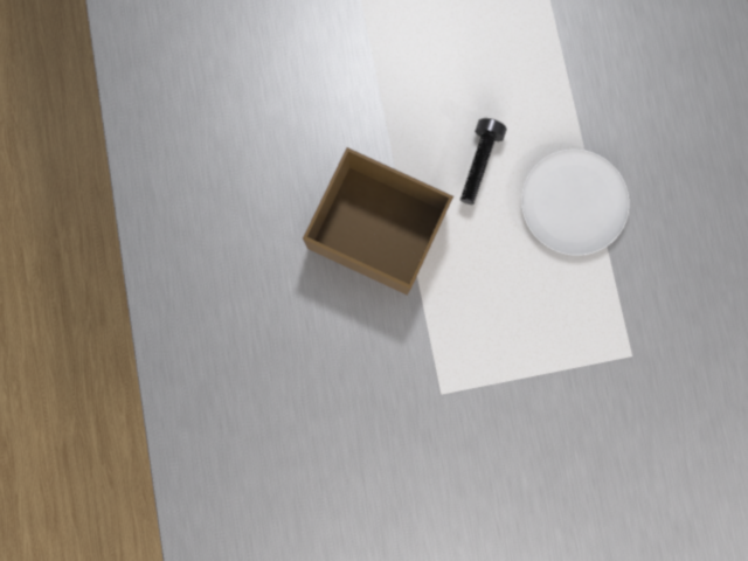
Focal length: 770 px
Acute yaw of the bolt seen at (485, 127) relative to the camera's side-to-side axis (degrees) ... 71 degrees
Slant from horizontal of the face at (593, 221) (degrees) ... 0 degrees
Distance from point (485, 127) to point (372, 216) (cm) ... 17.6 centimeters
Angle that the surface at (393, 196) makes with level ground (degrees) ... 1 degree
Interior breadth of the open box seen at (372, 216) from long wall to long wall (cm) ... 11.1 centimeters
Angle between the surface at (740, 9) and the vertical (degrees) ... 90 degrees
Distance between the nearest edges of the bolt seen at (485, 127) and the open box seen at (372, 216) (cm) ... 1.6 centimeters
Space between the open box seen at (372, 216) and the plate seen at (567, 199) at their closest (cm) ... 9.1 centimeters
